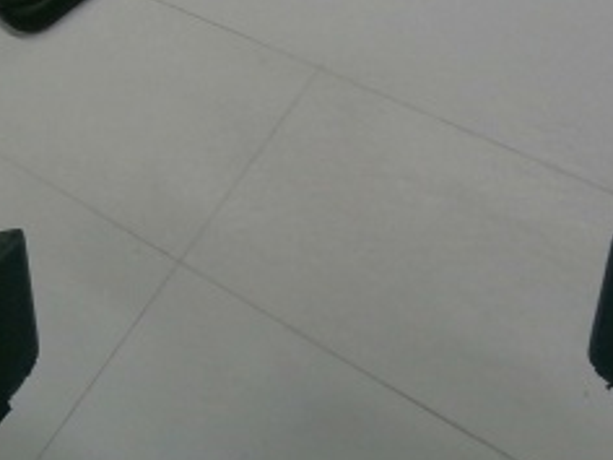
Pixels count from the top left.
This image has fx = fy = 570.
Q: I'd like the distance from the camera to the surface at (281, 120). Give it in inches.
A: 8.2 inches
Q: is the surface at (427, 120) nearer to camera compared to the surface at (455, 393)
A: No
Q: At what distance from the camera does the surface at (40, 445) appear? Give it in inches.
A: 6.4 inches
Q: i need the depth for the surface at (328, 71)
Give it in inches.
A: 8.5 inches
